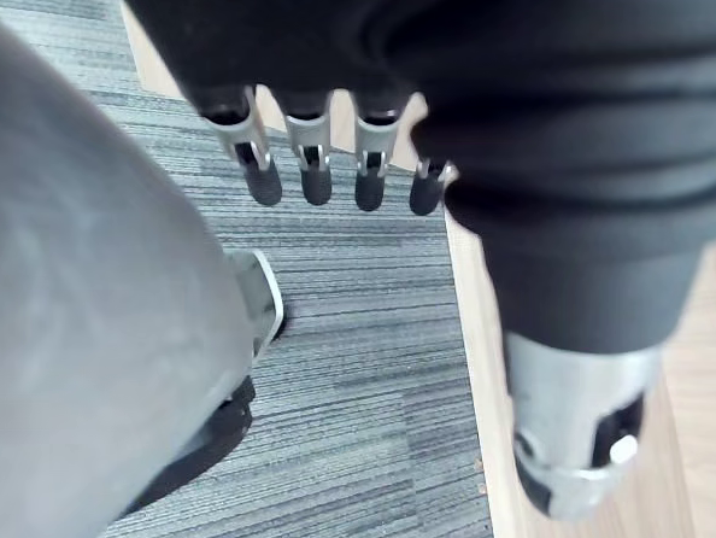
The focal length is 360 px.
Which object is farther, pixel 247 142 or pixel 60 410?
pixel 247 142

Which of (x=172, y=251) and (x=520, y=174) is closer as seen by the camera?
(x=520, y=174)

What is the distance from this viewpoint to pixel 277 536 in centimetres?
41.7

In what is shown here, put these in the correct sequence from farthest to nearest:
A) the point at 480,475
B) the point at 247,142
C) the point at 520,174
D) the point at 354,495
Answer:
the point at 480,475, the point at 354,495, the point at 247,142, the point at 520,174

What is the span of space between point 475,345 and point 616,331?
53.1 centimetres

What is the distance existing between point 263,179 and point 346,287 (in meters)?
0.369

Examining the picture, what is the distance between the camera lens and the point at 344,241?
520mm

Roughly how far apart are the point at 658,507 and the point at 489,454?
29.4 cm

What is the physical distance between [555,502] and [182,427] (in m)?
0.067

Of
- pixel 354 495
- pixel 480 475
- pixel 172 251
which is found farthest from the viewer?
pixel 480 475

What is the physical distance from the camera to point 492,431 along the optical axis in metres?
0.514

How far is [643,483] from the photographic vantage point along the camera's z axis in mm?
536

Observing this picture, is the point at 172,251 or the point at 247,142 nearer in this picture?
the point at 172,251

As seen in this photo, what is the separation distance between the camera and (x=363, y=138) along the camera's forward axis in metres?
0.114

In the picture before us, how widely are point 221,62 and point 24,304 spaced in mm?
46

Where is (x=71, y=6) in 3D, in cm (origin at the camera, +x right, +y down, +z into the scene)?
(-34.6, -31.7, 45.6)

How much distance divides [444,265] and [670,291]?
0.540 metres

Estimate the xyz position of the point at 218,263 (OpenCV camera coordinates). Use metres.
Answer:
(-0.030, -0.001, 0.078)

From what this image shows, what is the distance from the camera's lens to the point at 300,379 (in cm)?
46.1

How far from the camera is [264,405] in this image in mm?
439

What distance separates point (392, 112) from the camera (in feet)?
0.309

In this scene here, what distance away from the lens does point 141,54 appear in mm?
363

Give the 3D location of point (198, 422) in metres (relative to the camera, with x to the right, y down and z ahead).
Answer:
(-0.034, 0.033, 0.078)
